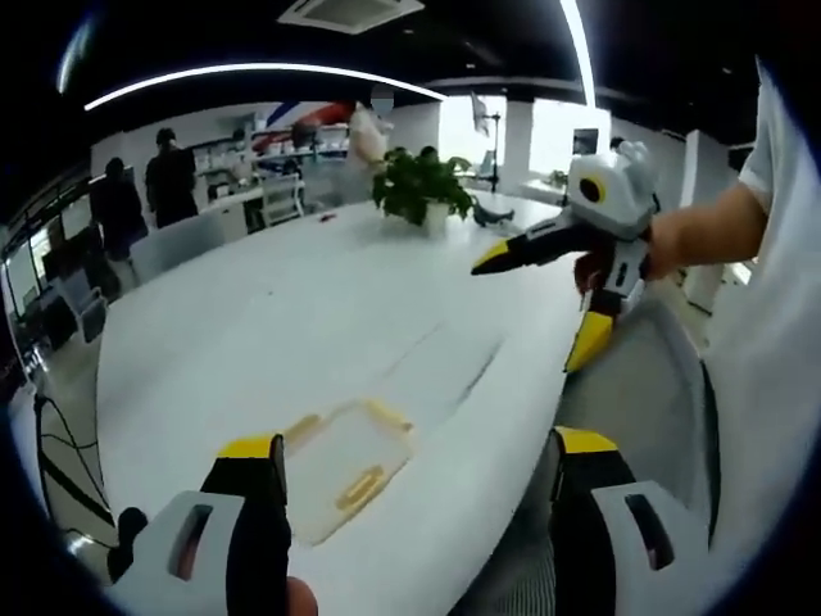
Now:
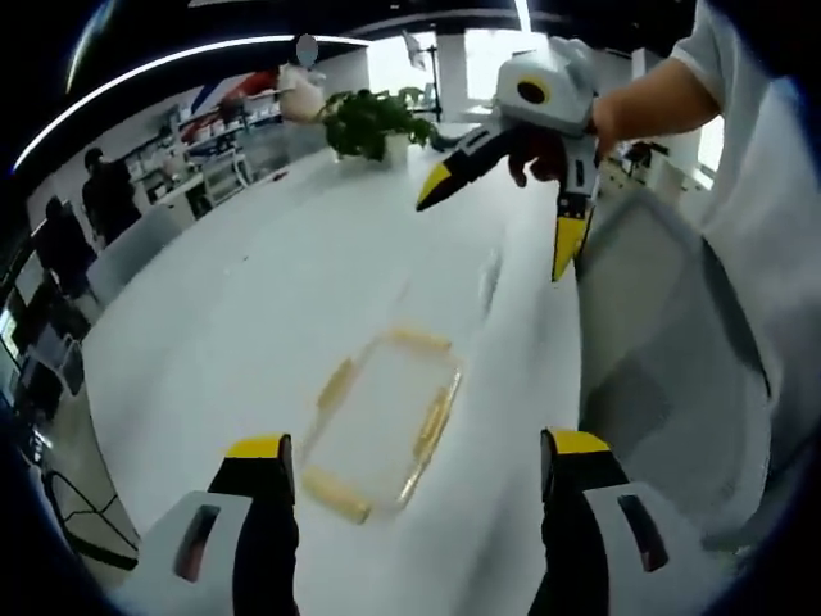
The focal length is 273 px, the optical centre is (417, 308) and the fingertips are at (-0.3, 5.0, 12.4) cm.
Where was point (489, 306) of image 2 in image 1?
[460, 403]
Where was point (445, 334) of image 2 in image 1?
[410, 416]
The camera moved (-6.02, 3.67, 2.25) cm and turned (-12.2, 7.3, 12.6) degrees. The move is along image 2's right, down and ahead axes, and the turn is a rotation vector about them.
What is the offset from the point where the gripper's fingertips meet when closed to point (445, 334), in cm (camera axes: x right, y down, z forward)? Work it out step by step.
Match in image 1: (410, 416)
Lens distortion: small
Without the rotation = (410, 416) rotated by (12.2, -7.3, -12.6) degrees = (393, 357)
Shift in x = 393 - 445 = -52 px
Pixels from centre = 393 - 417 = -24 px
Depth = (focal length · move right - pixels from centre · move ahead) / shift = (273 · (-6.02) - (-24) · 2.25) / (-52) = (-1643.46 - (-54)) / (-52) = -1589.46 / (-52) = 30.6 cm
Right of the camera = (x - centre x) · depth / focal length = (445 - 417) · 30.6 / 273 = 3.1 cm
Down from the camera = (y - centre y) · depth / focal length = (334 - 308) · 30.6 / 273 = 2.9 cm
From the fingertips = (right, down, depth) - fingertips = (3.1, 2.9, 30.6) - (-0.3, 5.0, 12.4) = (3.4, -2.1, 18.2) cm
Between the fingers? no
